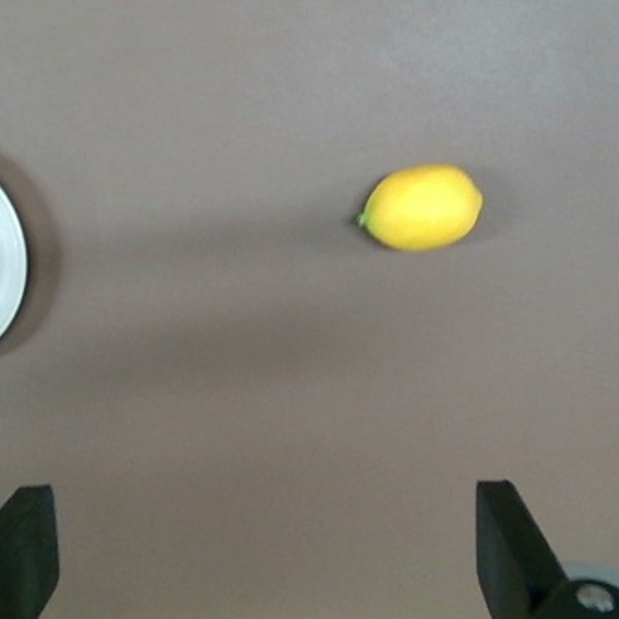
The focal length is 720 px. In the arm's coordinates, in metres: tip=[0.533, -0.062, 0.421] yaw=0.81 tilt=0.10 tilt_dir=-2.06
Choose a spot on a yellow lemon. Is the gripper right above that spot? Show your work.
Yellow lemon: at (420, 206)
Where the gripper would land: (348, 230)
Error right in the image ~ 0.054 m
Error up in the image ~ 0.026 m
Image right, in the arm's axes = (cos(yaw), sin(yaw)) = (cos(0.81), sin(0.81)) = (0.689, 0.724)
Image up, in the arm's axes = (-sin(yaw), cos(yaw)) = (-0.724, 0.689)
Move = error right * image right + error up * image up = 0.054 * (0.689, 0.724) + 0.026 * (-0.724, 0.689) = (0.018, 0.057) m
New position = tip + move = (0.533, -0.062) + (0.018, 0.057) = (0.551, -0.005) m
Length of the move = sqrt(0.018**2 + 0.057**2) = 0.060 m
Lined up (within 0.02 m)? 0.060 >= 0.02, so no
